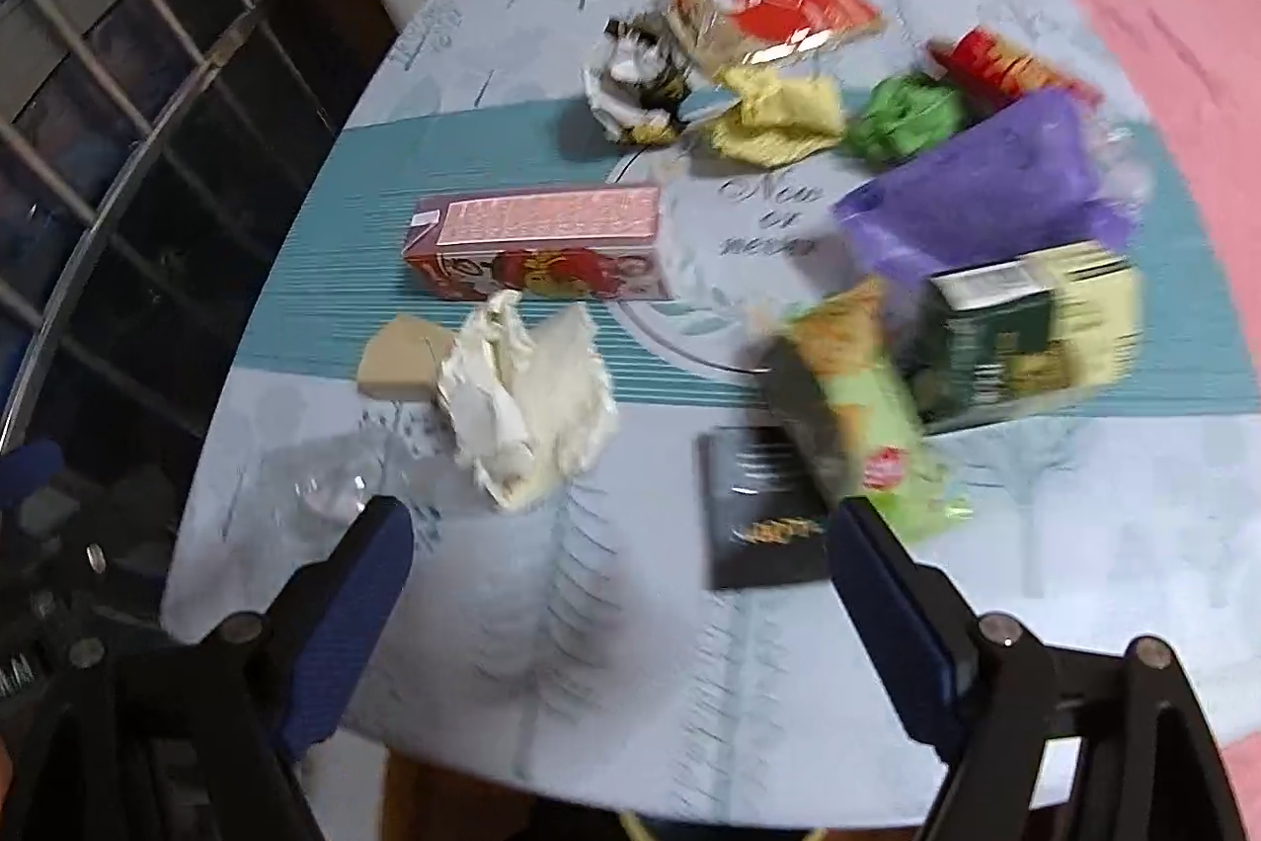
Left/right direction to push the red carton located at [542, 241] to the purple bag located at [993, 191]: right.
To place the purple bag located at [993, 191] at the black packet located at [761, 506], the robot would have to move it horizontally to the left in the image.
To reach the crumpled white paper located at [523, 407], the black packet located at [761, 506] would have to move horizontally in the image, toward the left.
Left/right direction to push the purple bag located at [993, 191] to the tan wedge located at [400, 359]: left.
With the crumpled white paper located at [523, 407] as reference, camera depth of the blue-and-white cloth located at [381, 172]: farther.
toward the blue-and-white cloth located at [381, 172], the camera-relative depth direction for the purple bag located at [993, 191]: farther
